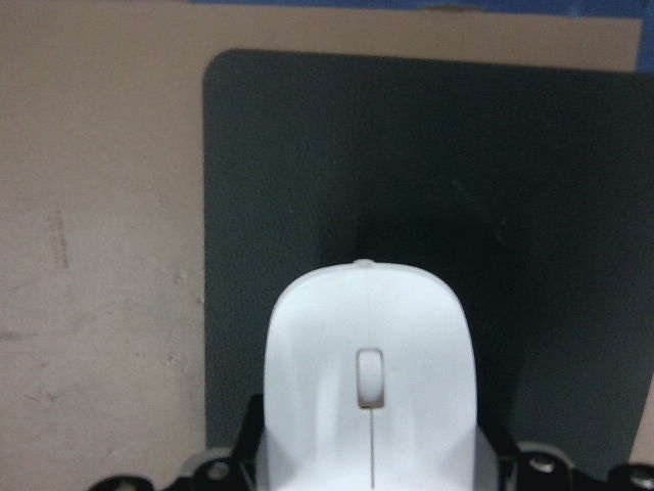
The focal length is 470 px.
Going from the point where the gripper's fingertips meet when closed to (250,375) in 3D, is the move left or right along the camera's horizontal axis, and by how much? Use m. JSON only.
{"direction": "left", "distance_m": 0.041}

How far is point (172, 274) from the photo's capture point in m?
0.166

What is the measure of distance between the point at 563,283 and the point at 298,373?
0.101m

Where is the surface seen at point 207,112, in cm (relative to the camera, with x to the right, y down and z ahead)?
(-4.1, -4.2, 15.3)

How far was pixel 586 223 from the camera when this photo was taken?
0.530 feet

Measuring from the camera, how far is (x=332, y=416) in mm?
128

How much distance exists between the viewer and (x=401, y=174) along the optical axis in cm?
15.8

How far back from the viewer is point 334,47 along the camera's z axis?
14.9 centimetres

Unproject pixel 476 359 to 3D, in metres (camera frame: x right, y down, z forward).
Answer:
(0.053, 0.043, 0.174)

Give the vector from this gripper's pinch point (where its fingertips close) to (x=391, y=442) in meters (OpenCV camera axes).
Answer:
(0.005, -0.005, -0.031)

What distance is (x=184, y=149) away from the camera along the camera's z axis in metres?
0.156

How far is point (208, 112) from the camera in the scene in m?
0.153

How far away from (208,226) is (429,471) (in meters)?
0.102

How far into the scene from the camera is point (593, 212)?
0.527ft

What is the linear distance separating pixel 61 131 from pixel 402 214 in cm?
11.6

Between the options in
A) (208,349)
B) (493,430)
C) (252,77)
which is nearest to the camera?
(493,430)

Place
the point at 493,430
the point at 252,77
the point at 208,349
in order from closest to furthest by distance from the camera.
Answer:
the point at 493,430 → the point at 252,77 → the point at 208,349

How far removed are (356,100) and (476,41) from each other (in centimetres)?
4.2

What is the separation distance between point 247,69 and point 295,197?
0.044m

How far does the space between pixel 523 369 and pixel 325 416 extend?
0.086 metres

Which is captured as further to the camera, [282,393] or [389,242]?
[389,242]

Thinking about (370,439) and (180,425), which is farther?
(180,425)

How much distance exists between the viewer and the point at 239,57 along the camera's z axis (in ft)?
0.488

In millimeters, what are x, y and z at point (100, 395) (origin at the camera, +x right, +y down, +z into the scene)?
(-88, 58, 178)

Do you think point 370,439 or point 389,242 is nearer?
point 370,439

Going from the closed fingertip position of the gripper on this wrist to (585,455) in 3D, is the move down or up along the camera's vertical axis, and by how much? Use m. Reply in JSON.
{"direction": "down", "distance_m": 0.023}

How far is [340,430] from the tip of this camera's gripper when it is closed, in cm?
3.4
